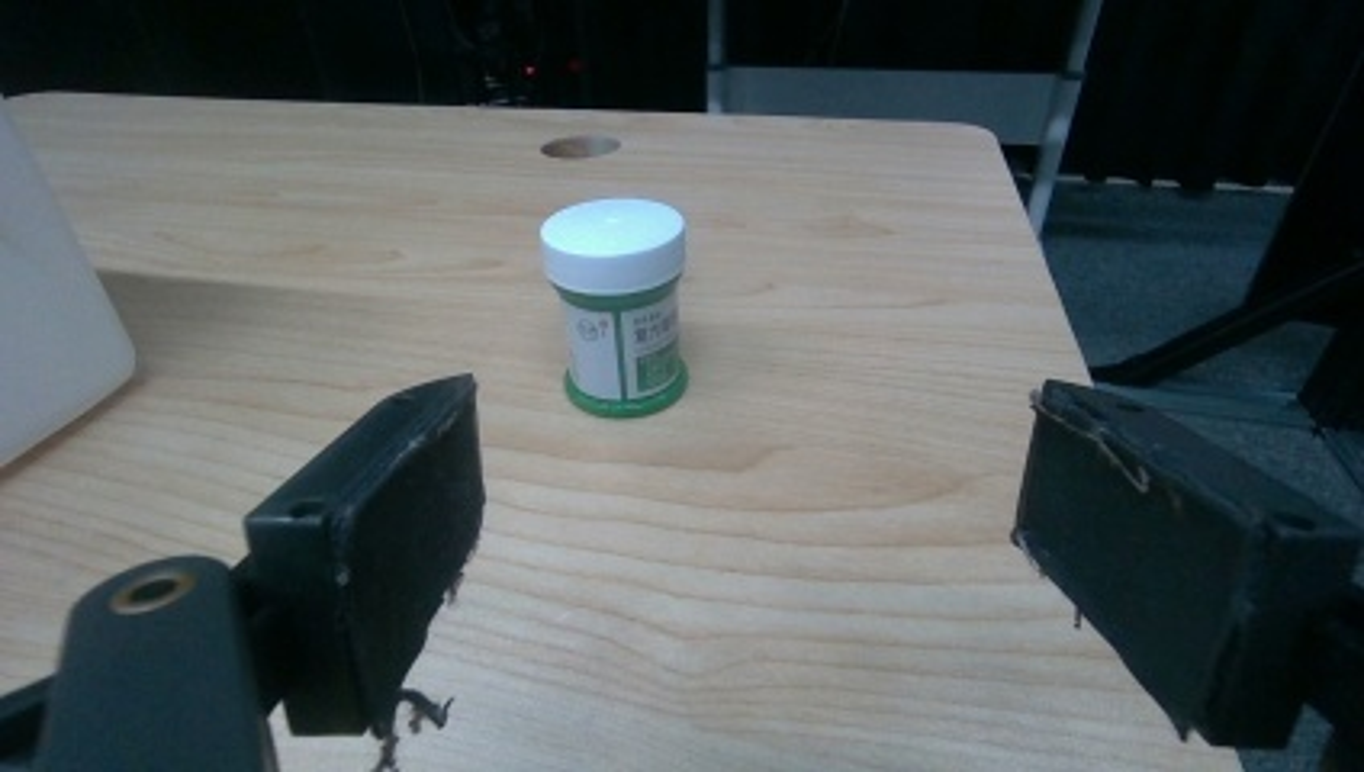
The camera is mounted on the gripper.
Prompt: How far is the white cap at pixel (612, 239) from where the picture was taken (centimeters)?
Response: 18.8 cm

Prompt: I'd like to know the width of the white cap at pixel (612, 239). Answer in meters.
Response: 0.037 m

